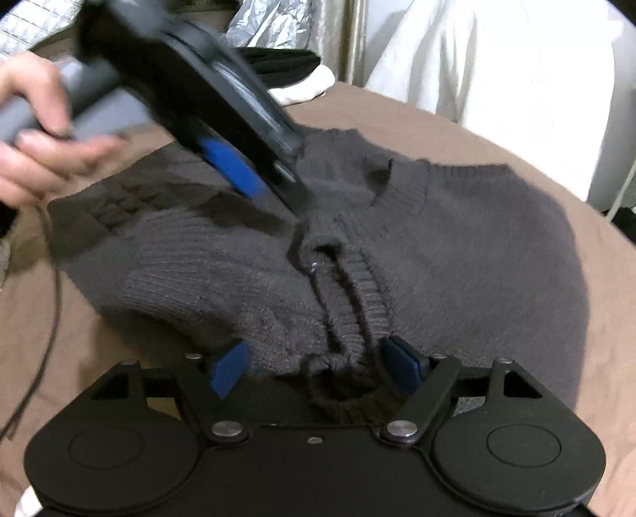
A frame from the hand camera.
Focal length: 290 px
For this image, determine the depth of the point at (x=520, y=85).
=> 52.9cm
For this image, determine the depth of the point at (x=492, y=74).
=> 55.5cm
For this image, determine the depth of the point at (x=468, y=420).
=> 5.4cm
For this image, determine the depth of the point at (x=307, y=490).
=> 4.0cm
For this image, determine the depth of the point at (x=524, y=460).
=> 3.8cm
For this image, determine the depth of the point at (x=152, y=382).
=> 7.7cm
